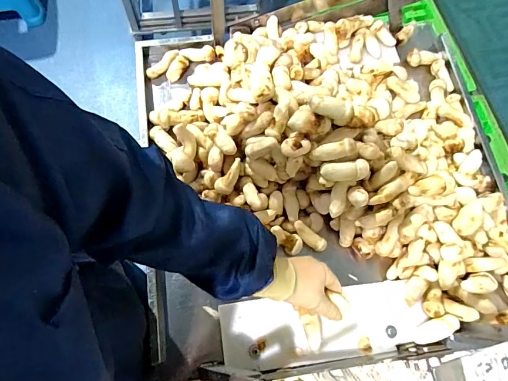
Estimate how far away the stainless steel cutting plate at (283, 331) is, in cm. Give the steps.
Edge pixels: (221, 343), (424, 314)
Actual size: about 30.2 cm
Size in pixels = sqrt((424 - 221)^2 + (343 - 314)^2) = 205 px
Focal length: about 360 px
Depth = focal length * actual size / size in pixels = 360 * 30.2 / 205 = 53.0 cm
